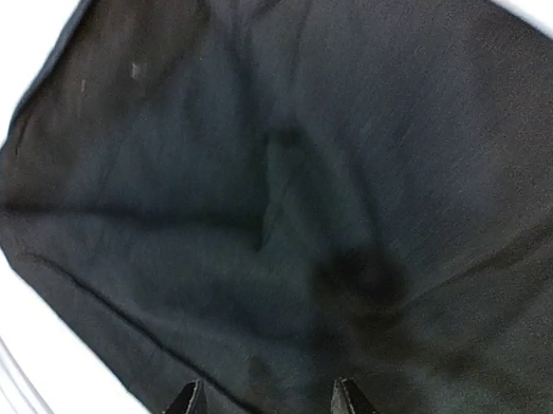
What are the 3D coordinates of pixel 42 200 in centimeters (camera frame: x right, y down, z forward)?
(-16.1, -0.5, 21.3)

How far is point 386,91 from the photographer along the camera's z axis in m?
0.163

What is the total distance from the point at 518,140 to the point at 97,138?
0.234 m

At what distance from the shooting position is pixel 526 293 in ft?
0.424

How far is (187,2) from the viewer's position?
196mm

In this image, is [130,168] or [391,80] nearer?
[391,80]

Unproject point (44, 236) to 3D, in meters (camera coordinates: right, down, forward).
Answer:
(-0.156, 0.019, 0.208)

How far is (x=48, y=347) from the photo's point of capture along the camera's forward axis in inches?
8.50

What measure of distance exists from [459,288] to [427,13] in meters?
0.139

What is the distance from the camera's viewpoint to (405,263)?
0.147 meters

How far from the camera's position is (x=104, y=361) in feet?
0.628

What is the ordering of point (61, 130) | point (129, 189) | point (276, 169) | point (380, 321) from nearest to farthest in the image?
point (380, 321) < point (276, 169) < point (129, 189) < point (61, 130)

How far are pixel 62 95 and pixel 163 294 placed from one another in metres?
0.161

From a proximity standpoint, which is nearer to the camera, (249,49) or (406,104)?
(406,104)

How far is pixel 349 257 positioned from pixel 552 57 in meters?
0.152

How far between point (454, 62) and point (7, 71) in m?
0.373

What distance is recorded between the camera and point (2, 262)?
0.240m

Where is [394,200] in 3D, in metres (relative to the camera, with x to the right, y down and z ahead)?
(0.052, -0.003, 0.153)

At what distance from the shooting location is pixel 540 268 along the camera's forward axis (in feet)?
0.419

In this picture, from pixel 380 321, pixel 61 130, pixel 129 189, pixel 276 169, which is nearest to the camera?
pixel 380 321

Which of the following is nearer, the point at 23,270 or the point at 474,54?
the point at 474,54

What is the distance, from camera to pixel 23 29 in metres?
0.269

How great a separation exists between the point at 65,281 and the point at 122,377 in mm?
70
